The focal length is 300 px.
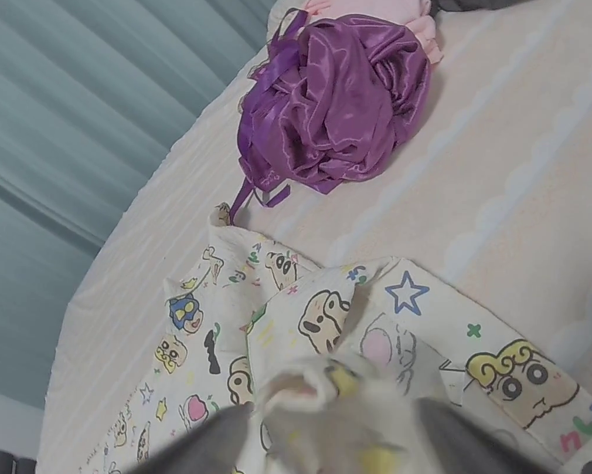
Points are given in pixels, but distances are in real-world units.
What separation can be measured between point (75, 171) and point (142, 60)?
59.6cm

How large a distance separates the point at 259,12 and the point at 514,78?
60.20 inches

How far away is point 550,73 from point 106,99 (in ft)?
5.060

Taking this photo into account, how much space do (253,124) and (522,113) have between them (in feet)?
0.825

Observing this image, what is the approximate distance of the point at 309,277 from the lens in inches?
8.30

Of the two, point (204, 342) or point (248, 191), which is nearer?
point (204, 342)

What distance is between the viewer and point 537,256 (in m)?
0.125

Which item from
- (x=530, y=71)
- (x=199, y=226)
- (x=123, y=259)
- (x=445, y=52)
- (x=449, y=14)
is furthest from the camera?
(x=123, y=259)

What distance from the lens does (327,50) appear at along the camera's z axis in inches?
9.52

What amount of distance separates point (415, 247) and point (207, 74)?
1437 mm

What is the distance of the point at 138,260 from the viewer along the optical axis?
2.051 ft

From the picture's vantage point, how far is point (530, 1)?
0.218m

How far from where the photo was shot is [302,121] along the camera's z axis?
0.840 feet

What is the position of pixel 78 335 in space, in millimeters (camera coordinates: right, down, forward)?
(-657, 283, 780)

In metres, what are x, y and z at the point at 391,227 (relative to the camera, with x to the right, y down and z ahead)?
(0.066, -0.007, 0.204)

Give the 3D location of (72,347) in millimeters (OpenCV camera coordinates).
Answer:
(-695, 328, 789)

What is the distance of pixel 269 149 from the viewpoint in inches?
11.25

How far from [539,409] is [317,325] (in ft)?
0.409

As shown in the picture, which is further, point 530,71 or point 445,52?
point 445,52

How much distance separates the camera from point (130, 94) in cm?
122.1

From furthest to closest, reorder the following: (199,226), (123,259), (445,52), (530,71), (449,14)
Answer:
(123,259)
(199,226)
(449,14)
(445,52)
(530,71)

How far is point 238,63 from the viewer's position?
132.7cm

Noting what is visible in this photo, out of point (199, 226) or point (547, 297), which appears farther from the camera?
point (199, 226)
